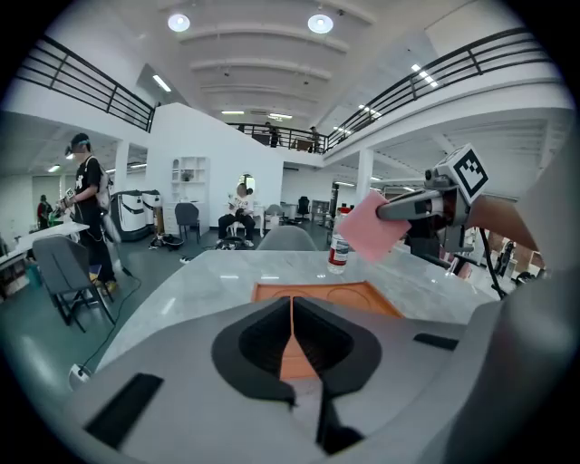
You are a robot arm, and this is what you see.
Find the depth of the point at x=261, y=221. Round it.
322 centimeters
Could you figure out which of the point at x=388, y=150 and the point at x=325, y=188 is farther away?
The point at x=325, y=188
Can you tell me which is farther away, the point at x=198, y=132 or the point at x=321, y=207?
The point at x=321, y=207
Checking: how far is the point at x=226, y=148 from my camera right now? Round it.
294 centimeters
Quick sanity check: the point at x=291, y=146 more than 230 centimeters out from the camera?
Yes
